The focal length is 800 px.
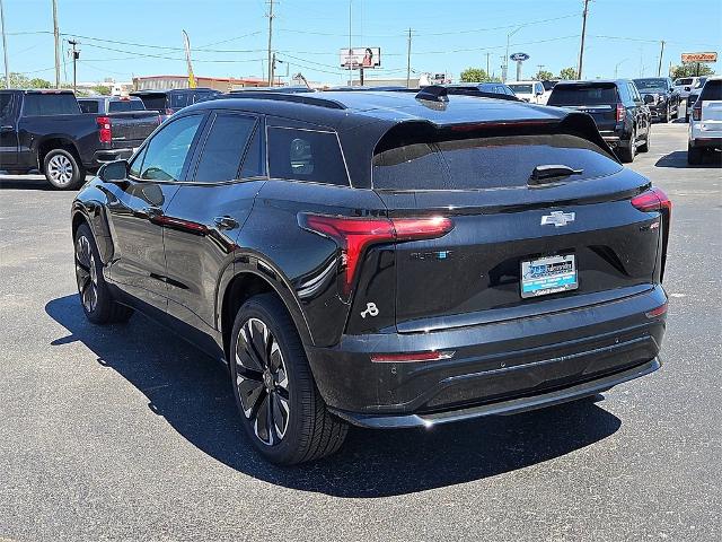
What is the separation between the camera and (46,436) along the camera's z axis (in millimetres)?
4230

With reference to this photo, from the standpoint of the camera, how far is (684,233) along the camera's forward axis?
9906 mm

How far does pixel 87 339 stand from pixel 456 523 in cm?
369

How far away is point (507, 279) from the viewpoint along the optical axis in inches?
134

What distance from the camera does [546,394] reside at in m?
3.52

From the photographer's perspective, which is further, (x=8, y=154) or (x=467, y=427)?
(x=8, y=154)

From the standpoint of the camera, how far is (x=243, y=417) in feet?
13.5

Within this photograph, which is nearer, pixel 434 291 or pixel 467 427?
pixel 434 291

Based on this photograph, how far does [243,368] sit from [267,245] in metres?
0.73

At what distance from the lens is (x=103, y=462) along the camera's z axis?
3.91 meters

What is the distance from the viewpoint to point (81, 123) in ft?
51.7

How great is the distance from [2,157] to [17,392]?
12567 millimetres

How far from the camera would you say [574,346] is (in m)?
3.51

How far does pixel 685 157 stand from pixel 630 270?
17765 millimetres

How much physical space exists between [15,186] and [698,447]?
16450mm

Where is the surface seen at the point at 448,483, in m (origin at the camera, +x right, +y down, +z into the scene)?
(0.40, 0.97, 3.65)

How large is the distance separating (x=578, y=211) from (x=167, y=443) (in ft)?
7.69

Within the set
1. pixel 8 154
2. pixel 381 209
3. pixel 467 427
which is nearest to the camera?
pixel 381 209

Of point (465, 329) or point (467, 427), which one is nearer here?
point (465, 329)

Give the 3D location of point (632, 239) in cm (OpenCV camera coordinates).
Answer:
(126, -14, 374)

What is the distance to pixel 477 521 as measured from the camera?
331 centimetres

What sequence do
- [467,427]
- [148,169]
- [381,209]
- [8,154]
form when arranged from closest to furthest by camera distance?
1. [381,209]
2. [467,427]
3. [148,169]
4. [8,154]

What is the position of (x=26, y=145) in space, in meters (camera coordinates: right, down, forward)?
(-6.66, -2.50, 15.98)
